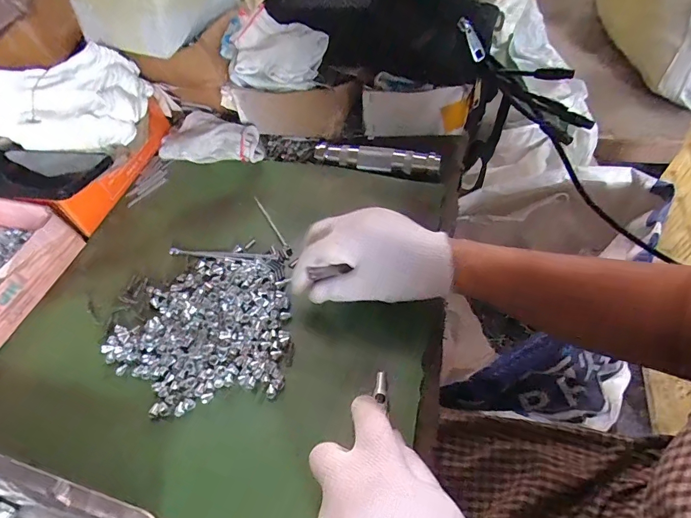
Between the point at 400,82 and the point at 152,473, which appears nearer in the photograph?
the point at 152,473

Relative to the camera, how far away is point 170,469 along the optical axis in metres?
0.284

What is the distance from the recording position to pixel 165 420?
0.307 m

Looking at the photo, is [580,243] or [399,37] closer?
[399,37]

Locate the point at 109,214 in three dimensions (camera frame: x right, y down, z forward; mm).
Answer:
(-256, -48, 435)

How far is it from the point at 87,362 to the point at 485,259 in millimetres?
340

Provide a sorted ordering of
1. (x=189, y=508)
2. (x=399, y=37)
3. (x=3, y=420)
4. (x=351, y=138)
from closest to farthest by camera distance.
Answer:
(x=189, y=508) < (x=3, y=420) < (x=399, y=37) < (x=351, y=138)

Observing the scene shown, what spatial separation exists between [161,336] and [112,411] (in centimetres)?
6.5

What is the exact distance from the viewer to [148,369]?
1.078ft

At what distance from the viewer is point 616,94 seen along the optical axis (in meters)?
0.969

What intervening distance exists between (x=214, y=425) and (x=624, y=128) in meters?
1.138

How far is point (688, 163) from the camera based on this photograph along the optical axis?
698 millimetres

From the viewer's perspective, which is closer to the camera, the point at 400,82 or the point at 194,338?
the point at 194,338

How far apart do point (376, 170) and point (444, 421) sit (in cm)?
27.3

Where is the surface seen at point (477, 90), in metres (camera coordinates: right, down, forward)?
(0.144, -0.184, 0.437)

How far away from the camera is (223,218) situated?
42.5cm

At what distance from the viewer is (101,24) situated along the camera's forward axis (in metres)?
0.428

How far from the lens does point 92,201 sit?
0.413m

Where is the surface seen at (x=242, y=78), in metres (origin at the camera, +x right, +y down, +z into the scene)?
(-0.112, -0.196, 0.434)

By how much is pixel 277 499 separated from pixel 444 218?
0.955 feet

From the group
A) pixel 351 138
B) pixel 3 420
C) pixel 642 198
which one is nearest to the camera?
pixel 3 420

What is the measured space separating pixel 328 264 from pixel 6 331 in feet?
0.963

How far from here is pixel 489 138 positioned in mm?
519
